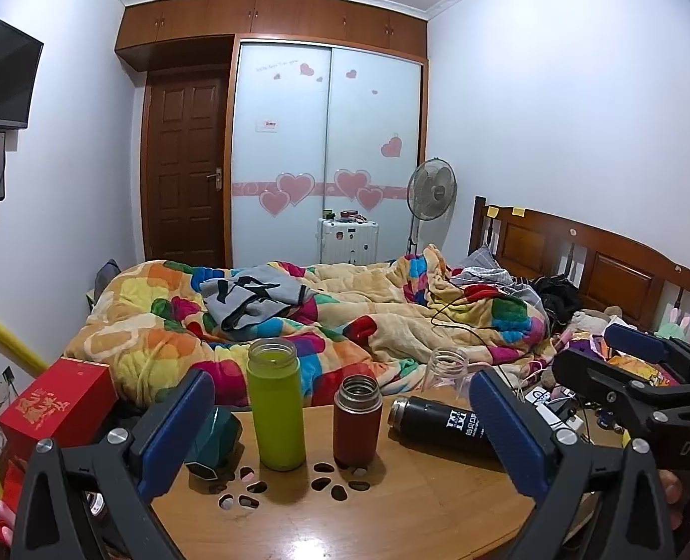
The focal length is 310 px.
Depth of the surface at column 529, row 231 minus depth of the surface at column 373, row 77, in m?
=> -0.67 metres
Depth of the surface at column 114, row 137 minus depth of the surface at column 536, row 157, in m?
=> 0.46 metres
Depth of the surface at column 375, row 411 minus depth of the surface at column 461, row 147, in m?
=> -1.55 metres
